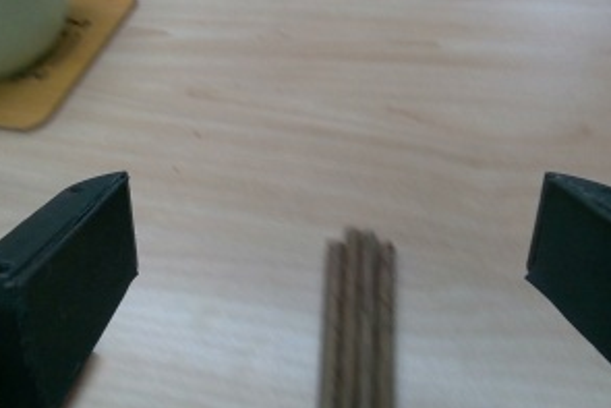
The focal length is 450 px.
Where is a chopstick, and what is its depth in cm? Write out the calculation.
Location: (357, 382)
Edge pixels: (324, 319), (392, 319)
Size in the image = 392 - 324 = 68 px
Real size: about 2.6 cm
Depth = focal length * real size / size in the image = 450 * 2.6 / 68 = 17.2 cm
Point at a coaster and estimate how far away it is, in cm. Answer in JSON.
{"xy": [15, 102], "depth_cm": 27.2}
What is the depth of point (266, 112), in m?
0.250
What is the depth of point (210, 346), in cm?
17.7
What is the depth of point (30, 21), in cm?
25.7
